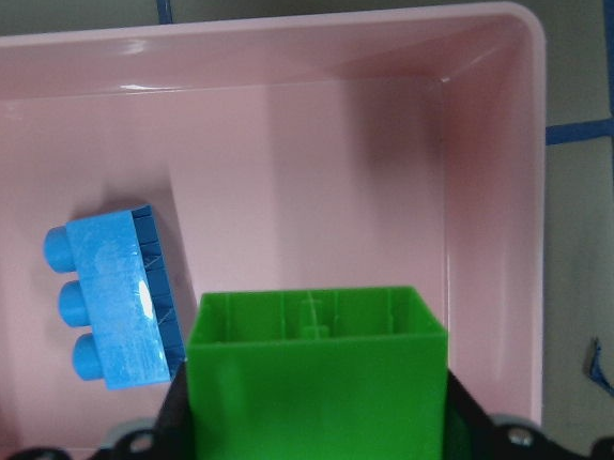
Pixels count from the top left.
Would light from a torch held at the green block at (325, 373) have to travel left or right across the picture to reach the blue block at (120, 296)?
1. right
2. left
2
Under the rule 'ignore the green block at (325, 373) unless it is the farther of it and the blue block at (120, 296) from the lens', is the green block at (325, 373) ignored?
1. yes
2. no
1
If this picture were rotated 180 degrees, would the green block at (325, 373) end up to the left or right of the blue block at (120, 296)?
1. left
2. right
1
